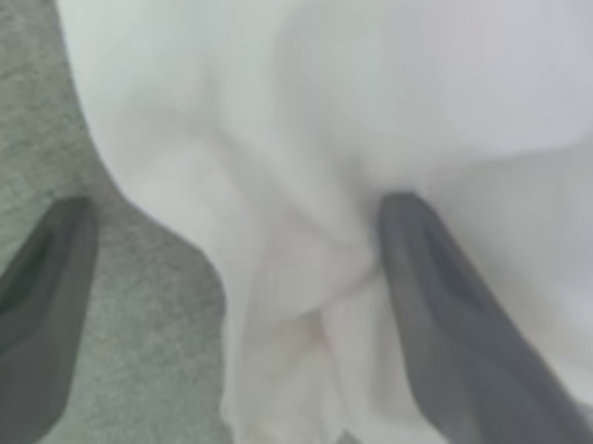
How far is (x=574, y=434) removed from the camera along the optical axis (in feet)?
0.233

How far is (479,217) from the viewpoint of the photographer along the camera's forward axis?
10.8cm

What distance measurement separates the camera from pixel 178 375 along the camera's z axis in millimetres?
117

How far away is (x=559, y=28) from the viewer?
0.324 feet

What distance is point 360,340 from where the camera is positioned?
11.2 cm

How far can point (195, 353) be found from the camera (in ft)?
0.378

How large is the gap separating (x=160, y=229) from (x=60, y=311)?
2.5 cm

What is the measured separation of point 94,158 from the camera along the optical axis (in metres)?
0.104

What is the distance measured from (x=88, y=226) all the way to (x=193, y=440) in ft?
0.139

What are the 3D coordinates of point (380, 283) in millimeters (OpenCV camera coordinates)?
(13, 9, 110)

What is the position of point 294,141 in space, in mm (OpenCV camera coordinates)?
(0, -12, 103)

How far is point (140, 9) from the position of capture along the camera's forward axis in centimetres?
9.6

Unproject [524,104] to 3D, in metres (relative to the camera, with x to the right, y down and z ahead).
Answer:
(0.033, -0.017, 0.103)

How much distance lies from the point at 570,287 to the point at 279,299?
0.143 feet

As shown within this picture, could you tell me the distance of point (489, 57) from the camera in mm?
100

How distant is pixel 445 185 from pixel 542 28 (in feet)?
0.085

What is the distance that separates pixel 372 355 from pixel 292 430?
1.8 cm
